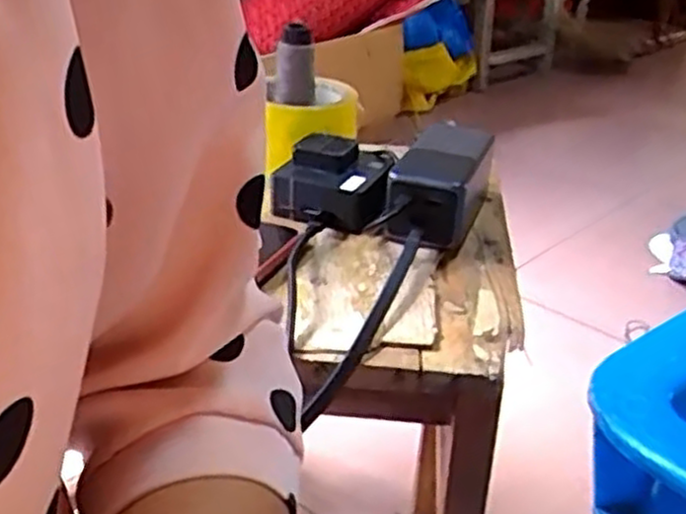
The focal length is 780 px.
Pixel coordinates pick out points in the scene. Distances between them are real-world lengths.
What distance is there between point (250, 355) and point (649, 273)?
1.30 metres

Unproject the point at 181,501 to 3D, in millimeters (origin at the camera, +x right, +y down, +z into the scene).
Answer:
(-44, 67, 217)

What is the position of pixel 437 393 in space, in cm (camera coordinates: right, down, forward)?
(5.1, 7.3, 41.9)

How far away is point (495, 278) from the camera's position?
50.1 cm

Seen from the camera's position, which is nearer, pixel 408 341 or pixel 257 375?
pixel 257 375

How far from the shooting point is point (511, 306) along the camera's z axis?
46.8cm

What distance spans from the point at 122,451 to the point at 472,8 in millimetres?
2478

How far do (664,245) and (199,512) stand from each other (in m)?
1.40

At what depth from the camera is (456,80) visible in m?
2.31

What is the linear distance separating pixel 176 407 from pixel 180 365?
0.051 feet

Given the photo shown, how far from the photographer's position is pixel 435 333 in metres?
0.44

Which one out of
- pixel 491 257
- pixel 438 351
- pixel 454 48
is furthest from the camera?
pixel 454 48

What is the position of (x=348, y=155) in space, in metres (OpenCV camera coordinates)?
(0.004, -0.074, 0.569)

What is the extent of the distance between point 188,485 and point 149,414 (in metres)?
0.03

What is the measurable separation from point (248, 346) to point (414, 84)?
6.617ft

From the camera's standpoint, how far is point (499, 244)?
54.2 centimetres

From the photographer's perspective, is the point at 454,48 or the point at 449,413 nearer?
the point at 449,413

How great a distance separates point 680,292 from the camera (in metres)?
1.31

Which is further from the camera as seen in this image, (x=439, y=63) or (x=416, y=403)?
(x=439, y=63)

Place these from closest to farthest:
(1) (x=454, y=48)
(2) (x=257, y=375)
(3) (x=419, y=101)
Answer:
(2) (x=257, y=375)
(3) (x=419, y=101)
(1) (x=454, y=48)

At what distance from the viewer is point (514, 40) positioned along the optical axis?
2.71m

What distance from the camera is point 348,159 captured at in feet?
1.86

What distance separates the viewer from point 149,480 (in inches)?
9.62
